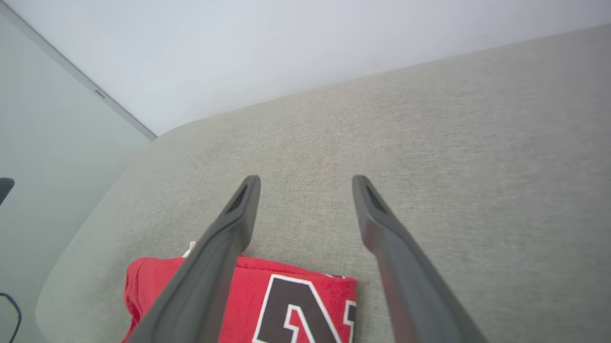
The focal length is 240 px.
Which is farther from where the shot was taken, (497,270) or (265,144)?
(265,144)

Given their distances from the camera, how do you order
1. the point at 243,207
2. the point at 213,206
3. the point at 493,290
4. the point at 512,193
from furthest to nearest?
1. the point at 213,206
2. the point at 512,193
3. the point at 493,290
4. the point at 243,207

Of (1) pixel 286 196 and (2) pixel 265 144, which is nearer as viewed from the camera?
(1) pixel 286 196

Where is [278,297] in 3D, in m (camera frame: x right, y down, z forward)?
(-0.018, 0.091, 0.163)

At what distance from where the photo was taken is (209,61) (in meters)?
0.638

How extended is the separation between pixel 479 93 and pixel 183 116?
0.892 m

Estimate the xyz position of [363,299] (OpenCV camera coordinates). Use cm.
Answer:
(4.4, 9.8, 17.2)

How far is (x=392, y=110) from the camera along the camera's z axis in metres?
0.289

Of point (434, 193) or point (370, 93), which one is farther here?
point (370, 93)

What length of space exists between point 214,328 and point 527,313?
0.586 feet

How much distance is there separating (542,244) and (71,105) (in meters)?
1.193

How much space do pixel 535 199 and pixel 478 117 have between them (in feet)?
0.329

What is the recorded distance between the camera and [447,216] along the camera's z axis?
0.182 metres

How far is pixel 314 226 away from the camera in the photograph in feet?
0.743

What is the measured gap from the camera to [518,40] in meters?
0.412

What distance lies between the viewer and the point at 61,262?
426mm

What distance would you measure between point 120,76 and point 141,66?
134 millimetres

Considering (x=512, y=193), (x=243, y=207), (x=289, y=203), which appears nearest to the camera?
(x=243, y=207)

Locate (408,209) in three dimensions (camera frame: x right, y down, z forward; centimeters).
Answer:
(8.9, 3.5, 19.8)

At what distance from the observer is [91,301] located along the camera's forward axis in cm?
30.5

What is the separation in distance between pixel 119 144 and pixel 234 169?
0.859 metres

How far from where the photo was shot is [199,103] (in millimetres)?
787

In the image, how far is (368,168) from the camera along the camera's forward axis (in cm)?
24.3
